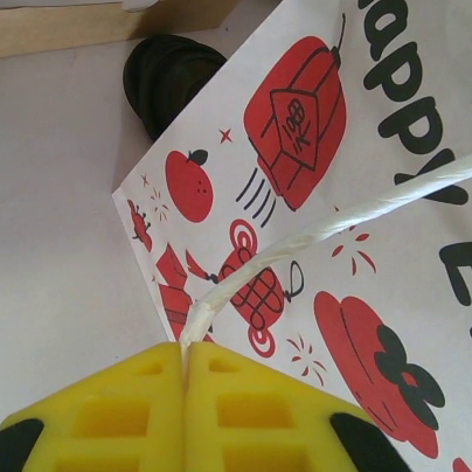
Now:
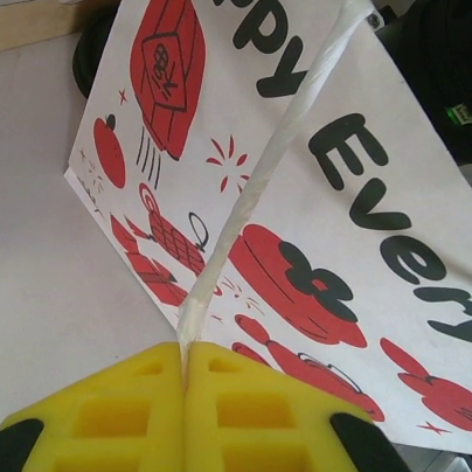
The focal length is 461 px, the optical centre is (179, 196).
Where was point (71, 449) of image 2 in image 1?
on the gripper
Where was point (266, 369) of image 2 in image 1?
on the gripper
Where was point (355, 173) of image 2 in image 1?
moved
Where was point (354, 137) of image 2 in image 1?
moved
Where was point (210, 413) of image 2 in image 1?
on the gripper
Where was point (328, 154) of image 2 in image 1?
moved
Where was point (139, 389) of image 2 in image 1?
on the gripper
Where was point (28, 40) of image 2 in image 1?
[86, 42]
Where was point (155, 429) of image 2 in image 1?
on the gripper
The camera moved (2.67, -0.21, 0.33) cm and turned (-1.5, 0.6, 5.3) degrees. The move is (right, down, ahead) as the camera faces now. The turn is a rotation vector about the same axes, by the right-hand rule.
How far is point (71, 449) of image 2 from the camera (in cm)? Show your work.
Same point in image 1: it moves with the camera, so can't triangulate
Depth by eye ≈ 5.8 cm
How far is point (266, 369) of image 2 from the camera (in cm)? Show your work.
Same point in image 1: it moves with the camera, so can't triangulate
Depth by eye ≈ 7.8 cm
